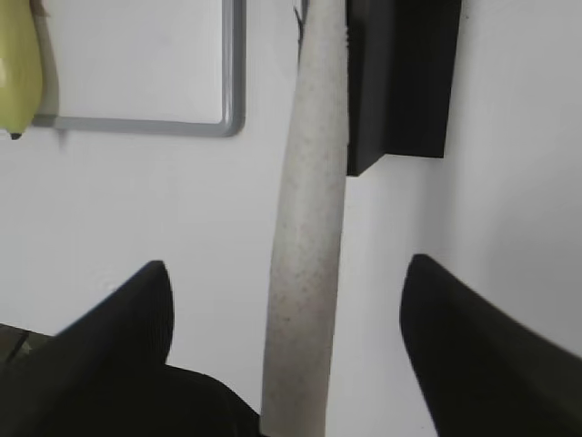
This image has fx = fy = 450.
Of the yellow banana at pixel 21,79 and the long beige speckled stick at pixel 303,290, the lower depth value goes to the long beige speckled stick.
